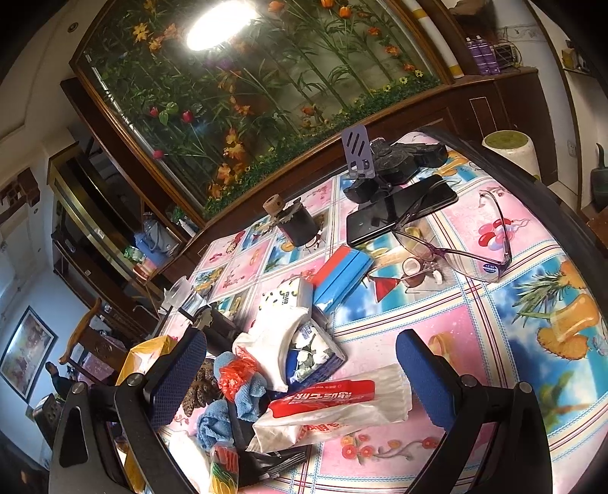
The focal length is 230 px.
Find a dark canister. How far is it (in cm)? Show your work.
Pixel: (301, 223)
Edge pixels: (280, 230), (306, 209)
Size in the image = √((306 - 280)² + (230 - 209)²) = 33 px
Actual size ≈ 5.6 cm
Distance = focal length · actual size / size in the image = 230 · 5.6 / 33 = 39.0 cm
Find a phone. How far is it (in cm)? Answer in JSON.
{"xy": [395, 216], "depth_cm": 28.7}
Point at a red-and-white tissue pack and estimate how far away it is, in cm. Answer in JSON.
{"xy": [327, 410], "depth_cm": 11.9}
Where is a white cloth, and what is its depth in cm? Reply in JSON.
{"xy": [273, 341], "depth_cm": 21.0}
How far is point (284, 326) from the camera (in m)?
0.219
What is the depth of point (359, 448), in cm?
12.6
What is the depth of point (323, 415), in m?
0.119
